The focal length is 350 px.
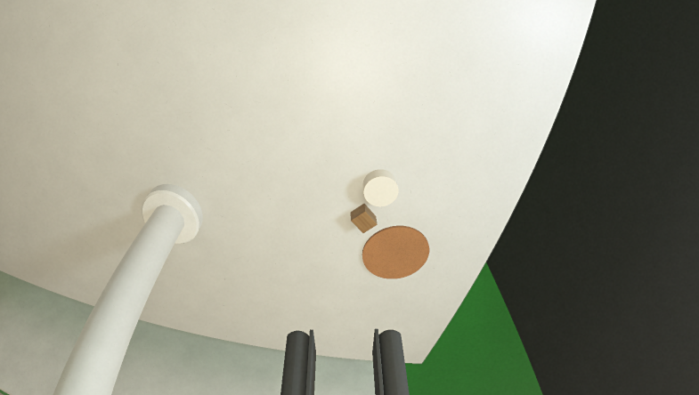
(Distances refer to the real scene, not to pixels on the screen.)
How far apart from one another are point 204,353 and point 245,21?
68.0 centimetres

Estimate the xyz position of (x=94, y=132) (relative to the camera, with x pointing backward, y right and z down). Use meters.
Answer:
(-0.391, -0.347, -0.091)

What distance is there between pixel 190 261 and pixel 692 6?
3.297 ft

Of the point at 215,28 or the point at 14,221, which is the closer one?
the point at 215,28

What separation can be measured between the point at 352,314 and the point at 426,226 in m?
0.209

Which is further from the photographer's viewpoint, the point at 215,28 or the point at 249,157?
the point at 249,157

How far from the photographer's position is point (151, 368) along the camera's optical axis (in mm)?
618

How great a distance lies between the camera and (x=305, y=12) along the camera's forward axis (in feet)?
1.109

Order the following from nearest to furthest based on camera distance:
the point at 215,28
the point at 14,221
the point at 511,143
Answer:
the point at 215,28, the point at 511,143, the point at 14,221

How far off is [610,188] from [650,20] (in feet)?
1.229

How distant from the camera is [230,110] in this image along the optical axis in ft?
1.284

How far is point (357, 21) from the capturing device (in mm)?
345

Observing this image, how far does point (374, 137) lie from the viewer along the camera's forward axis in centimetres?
41.6

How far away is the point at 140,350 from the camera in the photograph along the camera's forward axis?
644 millimetres

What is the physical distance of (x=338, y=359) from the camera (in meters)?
0.774

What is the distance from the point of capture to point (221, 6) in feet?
1.076

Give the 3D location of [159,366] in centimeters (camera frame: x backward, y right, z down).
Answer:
(-63.1, -41.0, 36.5)
